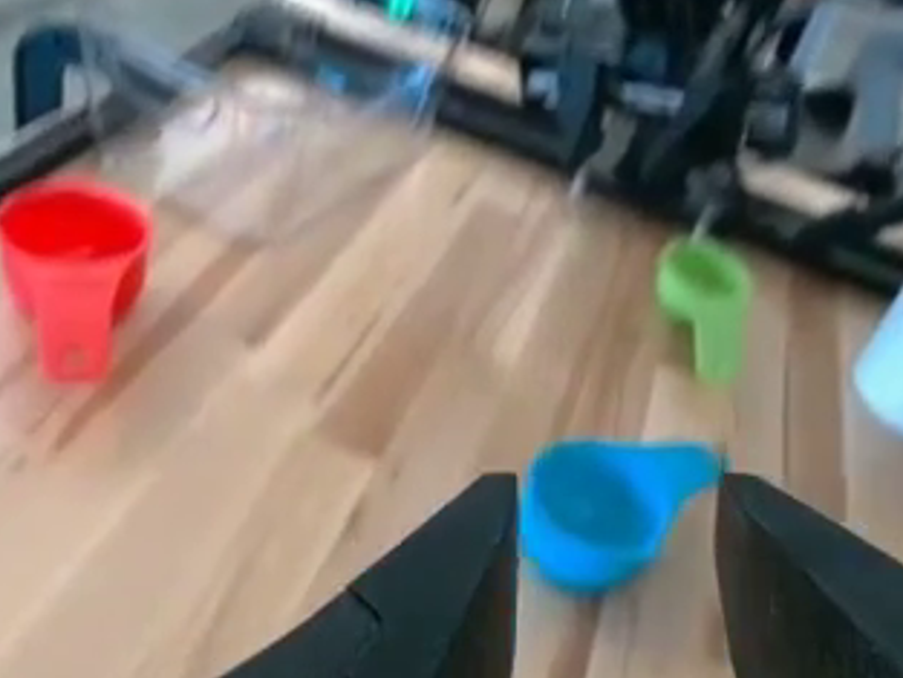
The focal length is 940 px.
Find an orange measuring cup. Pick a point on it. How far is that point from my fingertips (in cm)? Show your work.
Where the fingertips would meet: at (632, 520), depth ≈ 11.0 cm
Orange measuring cup: at (73, 223), depth ≈ 50.4 cm
Forward = object depth - fingertip depth = 50.4 - 11.0 = 39.4 cm
Right of the fingertips ≈ -26.6 cm
Down from the fingertips ≈ -9.1 cm
Total distance = √(forward² + right² + down²) = √(39.4² + (-26.6)² + (-9.1)²) = 48.4 cm
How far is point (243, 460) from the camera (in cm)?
46.6
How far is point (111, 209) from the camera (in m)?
0.511
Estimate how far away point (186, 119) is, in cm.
68.1
